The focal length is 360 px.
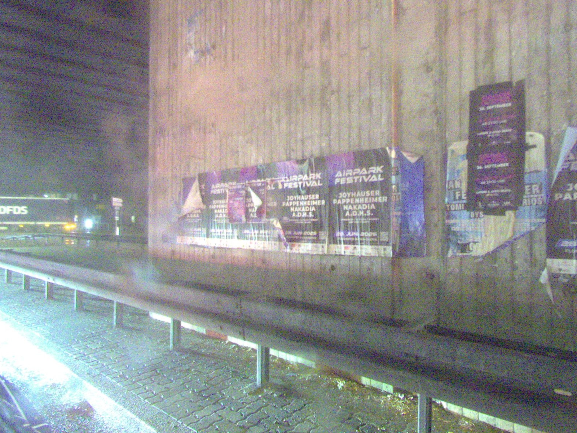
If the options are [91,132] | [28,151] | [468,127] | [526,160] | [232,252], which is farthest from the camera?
[28,151]

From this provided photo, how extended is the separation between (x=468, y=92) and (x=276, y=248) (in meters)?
2.06

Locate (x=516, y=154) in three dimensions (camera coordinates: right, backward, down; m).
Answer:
(1.43, -2.22, -0.38)

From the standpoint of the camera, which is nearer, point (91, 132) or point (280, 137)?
point (280, 137)

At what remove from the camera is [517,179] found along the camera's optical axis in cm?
221

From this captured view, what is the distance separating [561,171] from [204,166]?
340 centimetres

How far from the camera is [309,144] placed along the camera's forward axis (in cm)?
325

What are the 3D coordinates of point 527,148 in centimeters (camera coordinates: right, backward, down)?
(147, -218, -40)

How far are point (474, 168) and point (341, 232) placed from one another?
1116 millimetres

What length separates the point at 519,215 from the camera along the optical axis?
2196 millimetres

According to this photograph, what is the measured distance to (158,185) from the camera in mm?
4917

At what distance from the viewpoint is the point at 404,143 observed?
8.97 ft

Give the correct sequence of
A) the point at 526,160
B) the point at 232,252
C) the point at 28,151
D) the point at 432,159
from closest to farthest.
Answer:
the point at 526,160 < the point at 432,159 < the point at 232,252 < the point at 28,151

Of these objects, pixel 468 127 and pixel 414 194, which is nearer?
pixel 468 127

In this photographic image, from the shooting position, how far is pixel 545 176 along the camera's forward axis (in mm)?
2127

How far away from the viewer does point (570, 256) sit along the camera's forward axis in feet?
6.66

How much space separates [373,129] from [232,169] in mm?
1663

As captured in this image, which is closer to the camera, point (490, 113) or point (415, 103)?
point (490, 113)

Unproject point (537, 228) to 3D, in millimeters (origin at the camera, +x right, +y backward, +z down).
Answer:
(1506, -2145, 74)

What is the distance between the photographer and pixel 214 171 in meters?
4.13

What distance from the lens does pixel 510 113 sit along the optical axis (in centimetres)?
223

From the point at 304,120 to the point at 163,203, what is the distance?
96.2 inches

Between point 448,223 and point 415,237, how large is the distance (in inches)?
9.7
